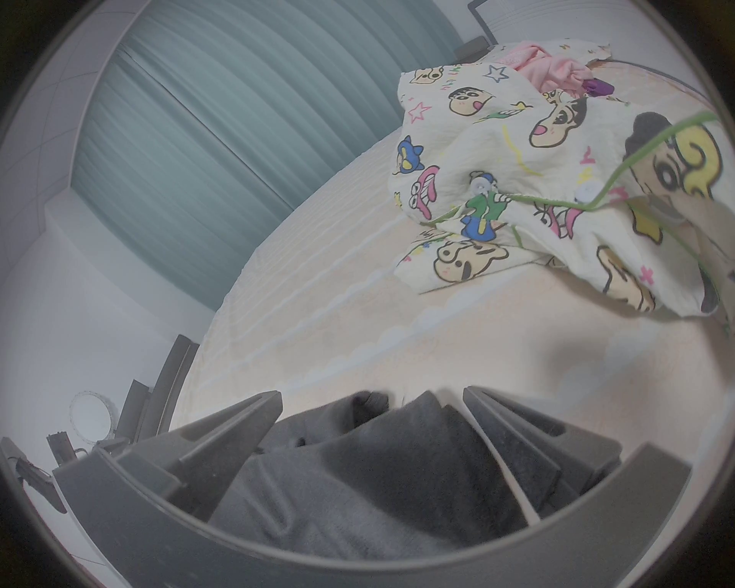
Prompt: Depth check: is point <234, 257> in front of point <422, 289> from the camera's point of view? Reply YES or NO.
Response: NO

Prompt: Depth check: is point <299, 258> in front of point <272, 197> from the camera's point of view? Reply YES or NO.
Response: YES

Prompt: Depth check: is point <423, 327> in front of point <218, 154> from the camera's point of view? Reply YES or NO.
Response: YES

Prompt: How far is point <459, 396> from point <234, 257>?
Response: approx. 201.6 cm

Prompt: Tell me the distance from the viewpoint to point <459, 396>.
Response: approx. 9.2 cm

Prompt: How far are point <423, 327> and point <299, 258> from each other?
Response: approx. 34.1 cm

